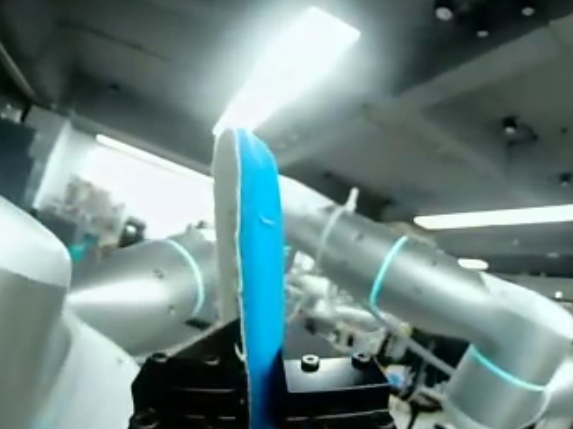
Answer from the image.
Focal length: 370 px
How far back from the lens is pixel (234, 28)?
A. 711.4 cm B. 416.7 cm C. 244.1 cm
C. 244.1 cm
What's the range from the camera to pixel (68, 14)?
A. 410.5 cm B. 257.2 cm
B. 257.2 cm
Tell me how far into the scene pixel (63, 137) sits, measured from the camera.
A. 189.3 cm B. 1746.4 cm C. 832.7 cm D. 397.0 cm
D. 397.0 cm
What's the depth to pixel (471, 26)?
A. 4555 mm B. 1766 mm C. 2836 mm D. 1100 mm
B. 1766 mm
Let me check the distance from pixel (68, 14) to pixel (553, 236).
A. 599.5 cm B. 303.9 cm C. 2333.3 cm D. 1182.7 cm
A. 599.5 cm
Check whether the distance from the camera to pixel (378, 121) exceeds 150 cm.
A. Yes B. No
A. Yes
